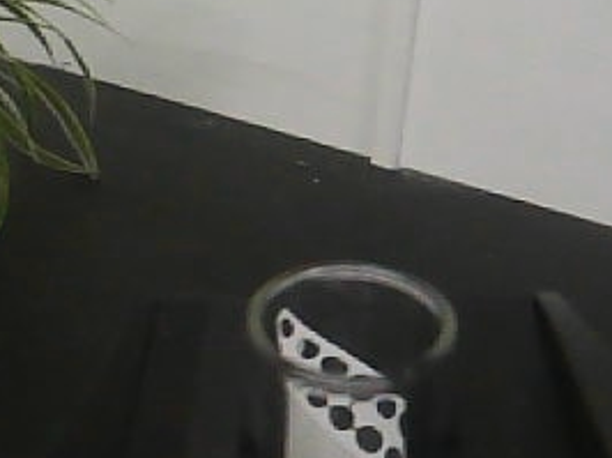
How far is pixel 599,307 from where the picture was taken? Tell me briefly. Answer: The depth is 92.5 cm.
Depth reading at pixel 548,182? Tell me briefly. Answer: Depth: 107.4 cm.
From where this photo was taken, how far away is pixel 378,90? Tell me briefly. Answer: 111.9 cm, roughly.
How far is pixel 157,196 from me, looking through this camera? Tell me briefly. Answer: It's about 102.7 cm away.
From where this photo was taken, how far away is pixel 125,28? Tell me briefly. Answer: Close to 123.5 cm.
